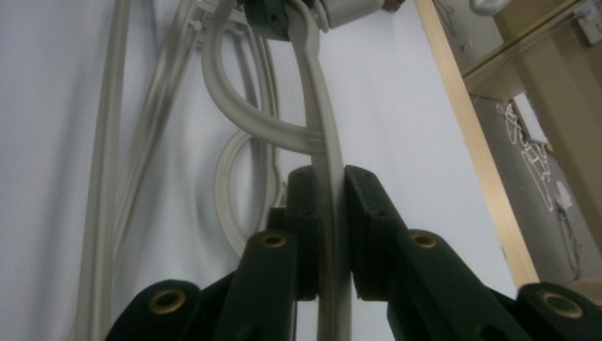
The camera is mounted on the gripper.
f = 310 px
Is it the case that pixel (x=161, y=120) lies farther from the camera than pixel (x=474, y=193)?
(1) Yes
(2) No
(2) No
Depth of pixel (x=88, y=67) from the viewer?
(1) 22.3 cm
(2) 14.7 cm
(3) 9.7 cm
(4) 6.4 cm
(1) 22.3 cm
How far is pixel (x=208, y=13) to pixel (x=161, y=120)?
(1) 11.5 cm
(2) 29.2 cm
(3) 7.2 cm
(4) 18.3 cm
(1) 11.5 cm
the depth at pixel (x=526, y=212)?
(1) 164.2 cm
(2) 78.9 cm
(1) 164.2 cm
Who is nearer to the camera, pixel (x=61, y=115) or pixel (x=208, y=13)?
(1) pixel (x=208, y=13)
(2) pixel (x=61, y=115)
(2) pixel (x=61, y=115)
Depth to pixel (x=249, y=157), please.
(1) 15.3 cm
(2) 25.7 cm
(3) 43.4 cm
(2) 25.7 cm
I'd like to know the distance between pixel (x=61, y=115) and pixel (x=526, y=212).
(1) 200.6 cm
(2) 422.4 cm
(1) 200.6 cm
